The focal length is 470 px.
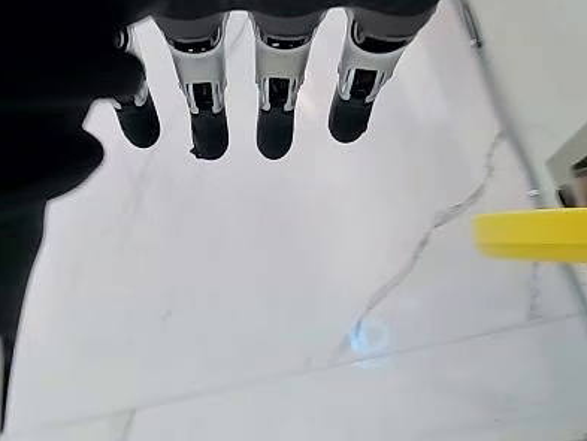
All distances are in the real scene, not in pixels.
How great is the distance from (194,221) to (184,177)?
0.082 metres

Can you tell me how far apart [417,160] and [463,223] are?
0.358 ft

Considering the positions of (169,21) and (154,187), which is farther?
(154,187)

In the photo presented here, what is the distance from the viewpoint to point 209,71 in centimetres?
15.5

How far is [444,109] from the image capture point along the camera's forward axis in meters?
0.707

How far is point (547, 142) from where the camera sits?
506mm

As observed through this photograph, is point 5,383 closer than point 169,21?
Yes

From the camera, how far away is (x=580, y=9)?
1.139 ft

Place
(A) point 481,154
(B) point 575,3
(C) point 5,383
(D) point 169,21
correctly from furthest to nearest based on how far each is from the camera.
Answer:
(A) point 481,154
(B) point 575,3
(D) point 169,21
(C) point 5,383

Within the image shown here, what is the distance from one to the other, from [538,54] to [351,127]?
343mm

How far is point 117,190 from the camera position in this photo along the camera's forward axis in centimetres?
82.9

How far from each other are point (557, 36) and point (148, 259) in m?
0.645

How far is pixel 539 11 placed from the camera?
1.384ft

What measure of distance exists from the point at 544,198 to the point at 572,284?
0.128m

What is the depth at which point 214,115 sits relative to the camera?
18.6 centimetres

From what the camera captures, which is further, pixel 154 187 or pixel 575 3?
pixel 154 187

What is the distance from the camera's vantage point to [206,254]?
0.770 metres

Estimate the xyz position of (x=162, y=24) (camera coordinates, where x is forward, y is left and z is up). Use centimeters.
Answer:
(12.0, 3.5, 5.2)

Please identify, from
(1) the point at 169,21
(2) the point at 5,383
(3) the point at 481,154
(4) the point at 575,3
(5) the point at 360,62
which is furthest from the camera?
(3) the point at 481,154

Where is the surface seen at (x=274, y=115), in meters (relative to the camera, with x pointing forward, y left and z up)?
(0.194, 0.008, 0.043)

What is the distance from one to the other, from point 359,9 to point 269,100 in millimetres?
94

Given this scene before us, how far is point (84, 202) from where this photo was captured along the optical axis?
2.788 ft

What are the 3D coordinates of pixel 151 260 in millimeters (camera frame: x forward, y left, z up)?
(795, 247, -71)
